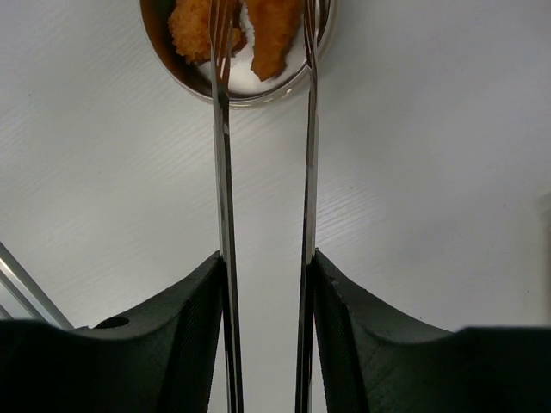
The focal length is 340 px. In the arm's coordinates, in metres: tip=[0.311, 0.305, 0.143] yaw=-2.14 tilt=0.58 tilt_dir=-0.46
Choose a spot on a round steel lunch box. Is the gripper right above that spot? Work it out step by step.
Round steel lunch box: pixel (259, 96)
Where the gripper would land: (279, 188)
Gap right in the image ≈ -0.014 m
Gap up in the image ≈ 0.068 m
Image right, in the arm's axes = (cos(yaw), sin(yaw)) = (cos(-2.14), sin(-2.14)) = (-0.539, -0.842)
Image up, in the arm's axes = (-sin(yaw), cos(yaw)) = (0.842, -0.539)
Move = gap right * image right + gap up * image up = -0.014 * (-0.539, -0.842) + 0.068 * (0.842, -0.539) = (0.065, -0.025) m
New position = tip + move = (0.311, 0.305) + (0.065, -0.025) = (0.376, 0.280) m
Length of the move = sqrt(0.065^2 + (-0.025)^2) = 0.070 m
Lined up (within 0.02 m)? 0.070 >= 0.02, so no
